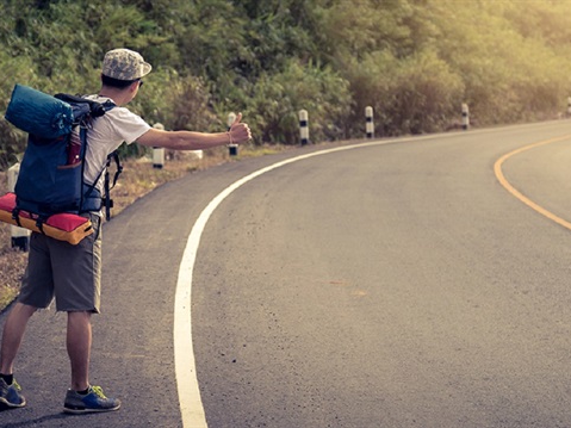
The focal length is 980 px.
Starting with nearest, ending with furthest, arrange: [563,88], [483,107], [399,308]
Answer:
1. [399,308]
2. [483,107]
3. [563,88]

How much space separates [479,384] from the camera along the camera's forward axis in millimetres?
5611

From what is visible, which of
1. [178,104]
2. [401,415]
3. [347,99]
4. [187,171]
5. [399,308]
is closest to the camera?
[401,415]

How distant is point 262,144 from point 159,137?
18610 mm

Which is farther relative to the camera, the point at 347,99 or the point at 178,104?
the point at 347,99

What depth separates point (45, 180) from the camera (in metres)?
4.97

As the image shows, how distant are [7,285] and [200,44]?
1928 cm

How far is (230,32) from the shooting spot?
28222 mm

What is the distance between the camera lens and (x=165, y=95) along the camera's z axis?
842 inches

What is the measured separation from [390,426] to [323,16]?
27370 millimetres

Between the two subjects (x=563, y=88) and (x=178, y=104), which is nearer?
(x=178, y=104)

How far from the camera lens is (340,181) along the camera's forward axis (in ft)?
50.8

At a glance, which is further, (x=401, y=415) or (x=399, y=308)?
(x=399, y=308)

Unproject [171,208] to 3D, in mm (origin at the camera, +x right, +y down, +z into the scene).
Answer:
(-1495, -78, 12705)

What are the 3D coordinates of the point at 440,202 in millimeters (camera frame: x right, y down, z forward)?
(2094, -161, 13228)

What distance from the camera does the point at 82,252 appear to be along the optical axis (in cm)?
516

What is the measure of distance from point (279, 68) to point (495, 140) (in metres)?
7.48

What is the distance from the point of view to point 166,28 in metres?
26.7

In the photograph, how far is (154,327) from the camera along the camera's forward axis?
688 centimetres

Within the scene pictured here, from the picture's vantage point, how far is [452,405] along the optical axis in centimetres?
524

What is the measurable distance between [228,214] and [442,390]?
6894 millimetres

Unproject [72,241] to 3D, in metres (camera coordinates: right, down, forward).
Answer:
(-1.08, 0.14, 4.93)

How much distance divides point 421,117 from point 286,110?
671cm
